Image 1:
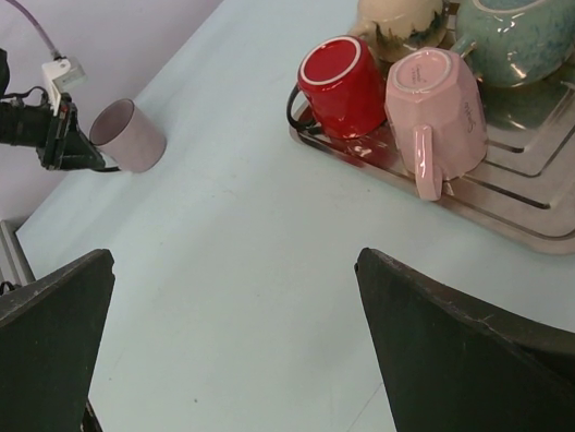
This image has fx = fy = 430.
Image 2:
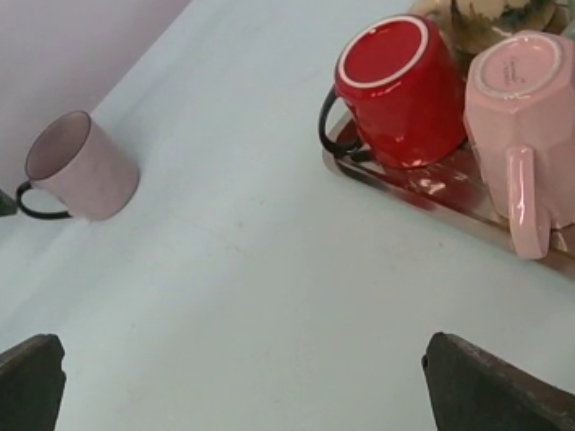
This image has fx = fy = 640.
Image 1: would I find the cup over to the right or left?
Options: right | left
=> right
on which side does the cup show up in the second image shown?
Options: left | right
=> left
